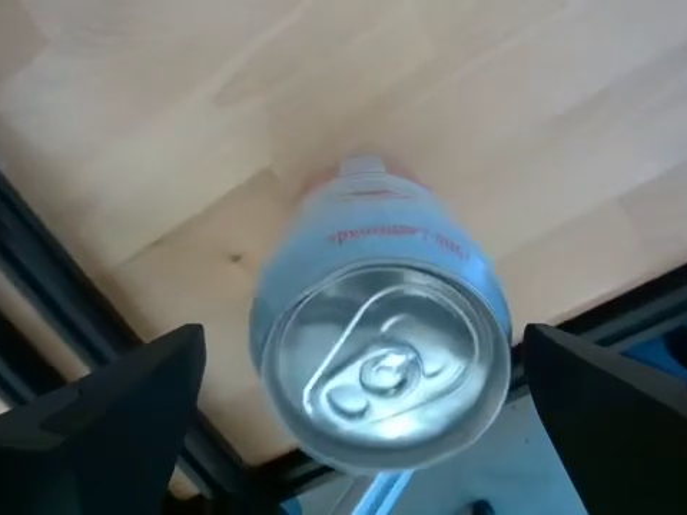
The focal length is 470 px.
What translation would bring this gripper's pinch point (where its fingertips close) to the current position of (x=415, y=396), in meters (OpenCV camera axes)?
(0.014, 0.013, 0.002)

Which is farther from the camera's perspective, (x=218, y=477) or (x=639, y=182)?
(x=218, y=477)

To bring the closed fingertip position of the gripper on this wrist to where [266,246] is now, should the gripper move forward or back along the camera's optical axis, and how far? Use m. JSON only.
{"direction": "forward", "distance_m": 0.121}

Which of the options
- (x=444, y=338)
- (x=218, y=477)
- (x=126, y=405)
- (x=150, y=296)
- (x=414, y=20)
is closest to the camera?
(x=126, y=405)

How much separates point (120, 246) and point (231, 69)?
0.105 m

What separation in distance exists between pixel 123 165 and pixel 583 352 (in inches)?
8.07

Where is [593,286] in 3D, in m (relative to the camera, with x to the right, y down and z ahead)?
(0.126, 0.015, 0.241)

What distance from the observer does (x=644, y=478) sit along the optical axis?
0.073 metres

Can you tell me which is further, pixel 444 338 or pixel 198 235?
pixel 198 235

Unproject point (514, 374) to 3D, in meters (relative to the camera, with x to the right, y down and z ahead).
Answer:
(0.092, 0.063, 0.254)

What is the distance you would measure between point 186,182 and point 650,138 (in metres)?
0.212

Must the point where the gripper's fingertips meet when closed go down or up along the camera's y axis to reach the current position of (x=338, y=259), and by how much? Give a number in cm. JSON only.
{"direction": "up", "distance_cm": 2.0}

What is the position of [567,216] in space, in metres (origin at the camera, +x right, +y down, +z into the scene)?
(0.106, -0.019, 0.226)

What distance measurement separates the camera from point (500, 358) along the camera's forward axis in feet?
0.359

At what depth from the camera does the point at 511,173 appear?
0.715 feet

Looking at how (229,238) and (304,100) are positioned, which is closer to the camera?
(304,100)

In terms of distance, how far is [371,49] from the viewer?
0.197 meters

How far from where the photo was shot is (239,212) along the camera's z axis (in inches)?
8.82

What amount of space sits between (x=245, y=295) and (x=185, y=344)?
0.492ft

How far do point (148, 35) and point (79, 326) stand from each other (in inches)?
5.74

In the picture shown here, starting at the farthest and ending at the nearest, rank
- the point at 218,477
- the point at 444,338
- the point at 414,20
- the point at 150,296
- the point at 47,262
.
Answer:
the point at 218,477 > the point at 150,296 > the point at 47,262 > the point at 414,20 > the point at 444,338

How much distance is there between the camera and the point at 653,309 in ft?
0.785

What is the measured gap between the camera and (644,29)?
196 mm

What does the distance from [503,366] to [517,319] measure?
148 mm

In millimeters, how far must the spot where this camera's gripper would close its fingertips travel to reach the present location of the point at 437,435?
31

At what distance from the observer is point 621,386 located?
77 millimetres

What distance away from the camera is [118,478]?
2.71 inches
